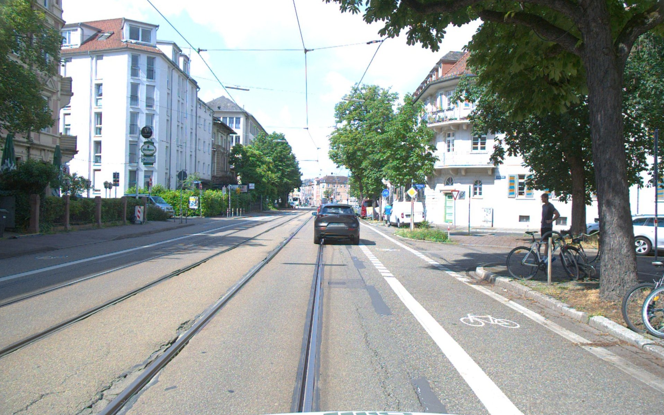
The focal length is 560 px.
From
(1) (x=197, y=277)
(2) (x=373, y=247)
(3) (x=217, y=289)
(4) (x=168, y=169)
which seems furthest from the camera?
(4) (x=168, y=169)

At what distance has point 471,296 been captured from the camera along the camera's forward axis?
397 inches

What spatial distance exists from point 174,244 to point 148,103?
39053mm

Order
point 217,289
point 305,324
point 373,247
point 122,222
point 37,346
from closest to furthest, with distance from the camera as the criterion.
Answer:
point 37,346
point 305,324
point 217,289
point 373,247
point 122,222

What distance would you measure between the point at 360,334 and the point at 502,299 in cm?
415

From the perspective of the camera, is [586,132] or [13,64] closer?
[13,64]

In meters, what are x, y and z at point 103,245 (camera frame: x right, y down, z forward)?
(-8.14, 1.29, 20.07)

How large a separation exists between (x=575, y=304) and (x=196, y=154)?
68.4 meters

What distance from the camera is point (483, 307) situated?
353 inches

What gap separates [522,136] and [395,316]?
19214 mm

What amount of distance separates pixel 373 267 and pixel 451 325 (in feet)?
22.2

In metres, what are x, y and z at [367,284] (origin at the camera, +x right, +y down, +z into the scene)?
(0.71, 1.45, 11.13)

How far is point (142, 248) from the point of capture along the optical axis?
18.6 metres

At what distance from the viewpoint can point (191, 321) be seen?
7.28 m

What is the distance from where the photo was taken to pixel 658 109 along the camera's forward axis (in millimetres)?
21869

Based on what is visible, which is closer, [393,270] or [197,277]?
[197,277]

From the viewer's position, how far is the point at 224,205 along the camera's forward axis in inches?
2299

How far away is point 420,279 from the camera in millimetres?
12285

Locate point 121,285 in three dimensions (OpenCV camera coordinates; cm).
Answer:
(-384, 136, 1027)

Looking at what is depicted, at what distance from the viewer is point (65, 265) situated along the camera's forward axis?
1335 cm

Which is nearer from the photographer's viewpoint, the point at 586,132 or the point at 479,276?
the point at 479,276

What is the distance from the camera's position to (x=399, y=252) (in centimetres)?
1931

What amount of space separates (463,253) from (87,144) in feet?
156
